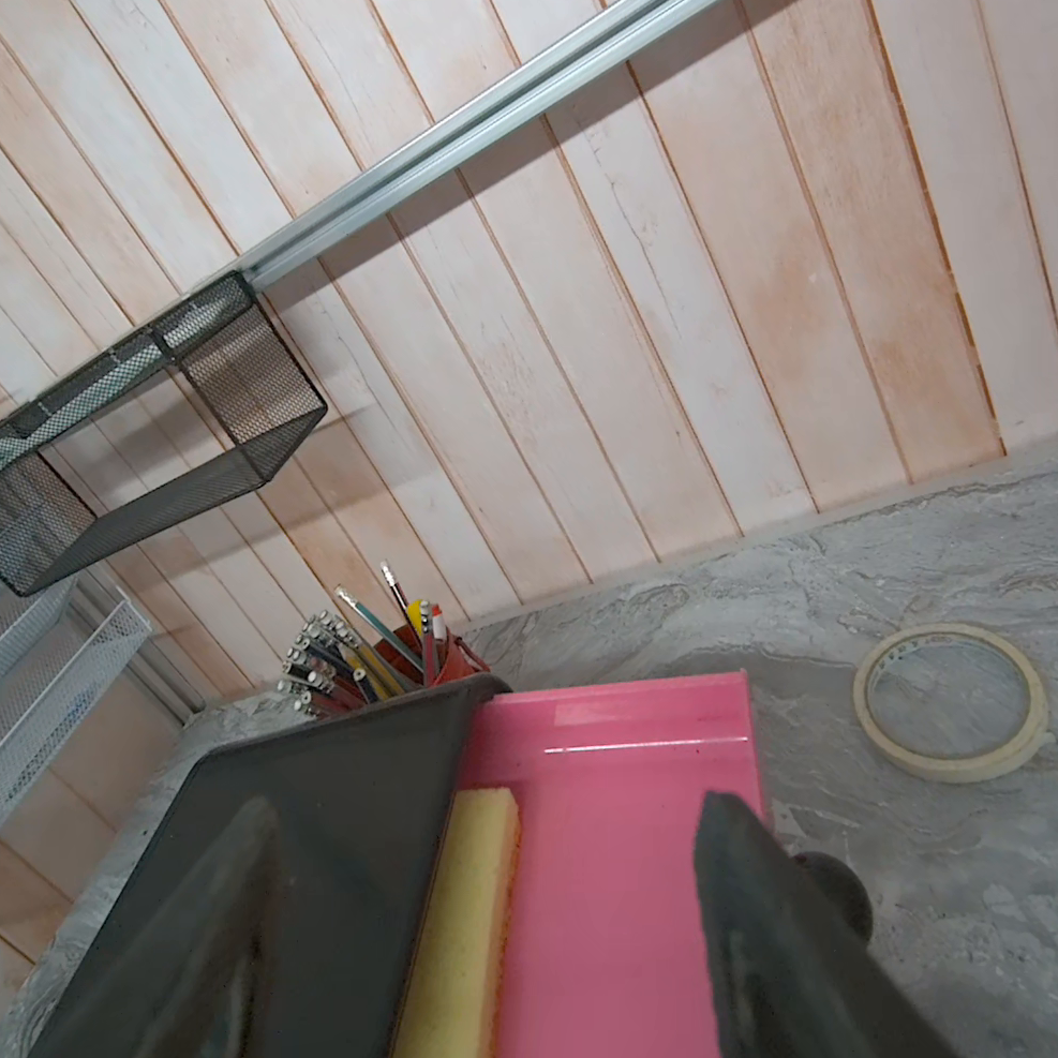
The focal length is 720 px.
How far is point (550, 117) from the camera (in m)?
0.520
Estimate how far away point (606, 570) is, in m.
0.692
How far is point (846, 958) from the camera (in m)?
0.065
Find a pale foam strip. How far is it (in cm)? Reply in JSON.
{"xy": [456, 922], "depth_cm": 26.7}
